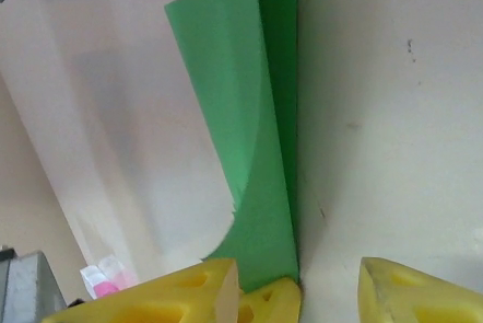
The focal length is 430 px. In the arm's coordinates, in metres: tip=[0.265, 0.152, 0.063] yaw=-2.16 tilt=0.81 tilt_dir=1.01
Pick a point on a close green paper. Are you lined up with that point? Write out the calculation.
Close green paper: at (235, 57)
Where the gripper would land if it went straight down: (429, 183)
Gap right in the image ≈ -0.092 m
Gap up in the image ≈ 0.015 m
Image right, in the arm's axes = (cos(yaw), sin(yaw)) = (cos(-2.16), sin(-2.16)) = (-0.556, -0.831)
Image up, in the arm's axes = (-sin(yaw), cos(yaw)) = (0.831, -0.556)
Move = gap right × image right + gap up × image up = -0.092 × (-0.556, -0.831) + 0.015 × (0.831, -0.556) = (0.064, 0.068) m
New position = tip + move = (0.265, 0.152) + (0.064, 0.068) = (0.329, 0.220) m
Length of the move = √(0.064² + 0.068²) = 0.093 m
Lined up (within 0.02 m)? 0.093 ≥ 0.02, so no
